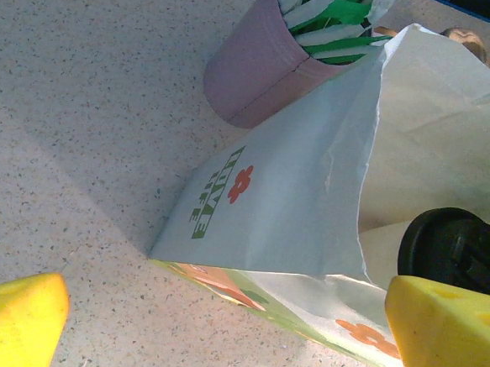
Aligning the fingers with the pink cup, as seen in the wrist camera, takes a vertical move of 2.0 centimeters up.
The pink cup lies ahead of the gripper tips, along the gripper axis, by 23.7 centimeters.
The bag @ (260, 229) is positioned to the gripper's right.
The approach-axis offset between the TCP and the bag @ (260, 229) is 4.5 centimeters.
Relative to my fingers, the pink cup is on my right.
